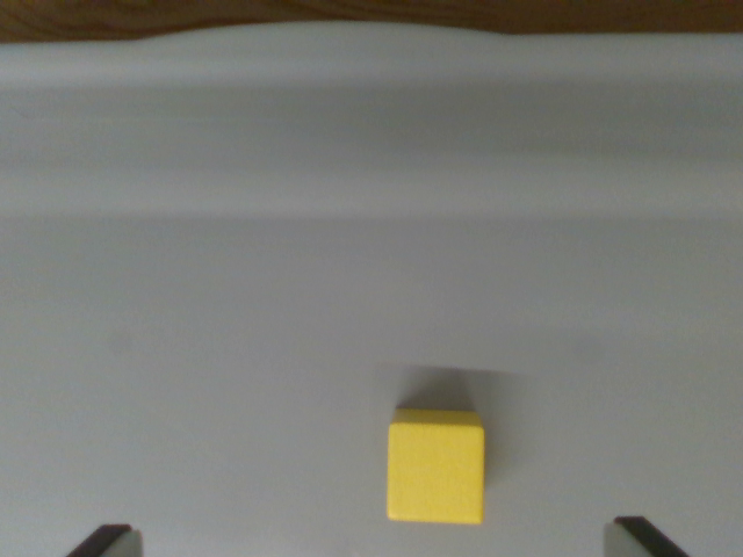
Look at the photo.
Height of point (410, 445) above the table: 4.1 centimetres
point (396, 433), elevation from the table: 4.1 centimetres
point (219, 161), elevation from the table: 0.0 centimetres
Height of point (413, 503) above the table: 4.1 centimetres
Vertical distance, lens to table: 36.7 centimetres
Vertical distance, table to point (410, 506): 4.1 centimetres
